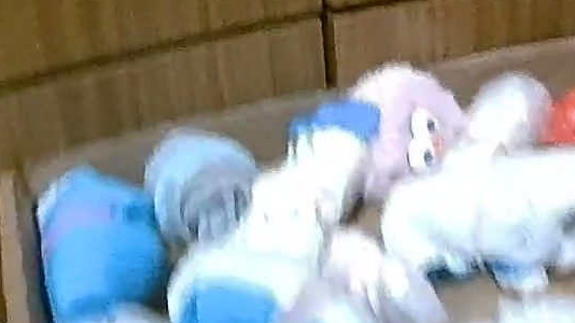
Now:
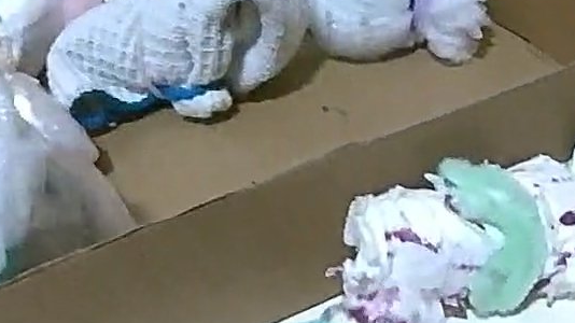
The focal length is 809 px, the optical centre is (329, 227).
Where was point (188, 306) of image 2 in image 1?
out of view
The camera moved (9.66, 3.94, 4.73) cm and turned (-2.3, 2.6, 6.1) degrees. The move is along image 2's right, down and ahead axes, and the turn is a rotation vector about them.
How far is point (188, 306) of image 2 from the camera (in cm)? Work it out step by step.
Same point in image 1: out of view, so can't triangulate
Estimated depth: about 16.6 cm
